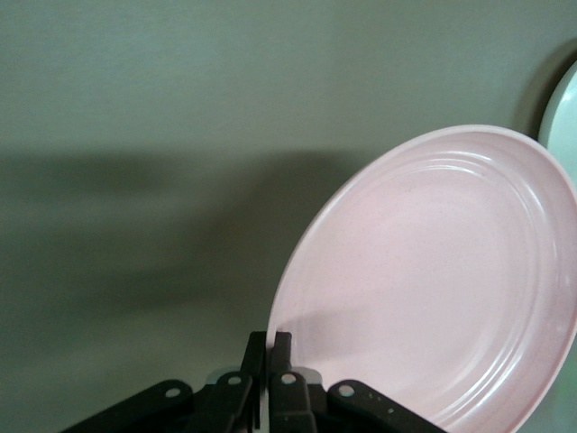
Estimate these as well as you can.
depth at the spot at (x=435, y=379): 0.189 meters
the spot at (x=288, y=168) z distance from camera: 0.288 meters
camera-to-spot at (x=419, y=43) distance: 0.300 meters
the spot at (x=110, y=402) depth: 0.288 meters
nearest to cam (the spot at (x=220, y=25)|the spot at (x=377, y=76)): The spot at (x=220, y=25)
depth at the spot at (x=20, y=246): 0.229 meters
